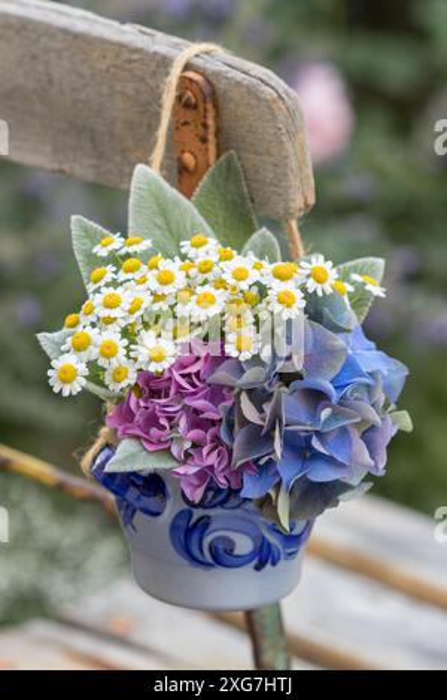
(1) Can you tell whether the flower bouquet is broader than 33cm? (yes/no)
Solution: No
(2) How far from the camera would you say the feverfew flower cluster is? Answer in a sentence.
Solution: The depth is 103.5cm.
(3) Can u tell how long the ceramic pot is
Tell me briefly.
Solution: Looks like 12.2cm.
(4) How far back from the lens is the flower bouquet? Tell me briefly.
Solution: 104.1cm, roughly.
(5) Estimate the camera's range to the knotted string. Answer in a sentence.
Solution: Its depth is about 112.0cm.
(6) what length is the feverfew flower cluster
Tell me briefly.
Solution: Probably 15.8cm.
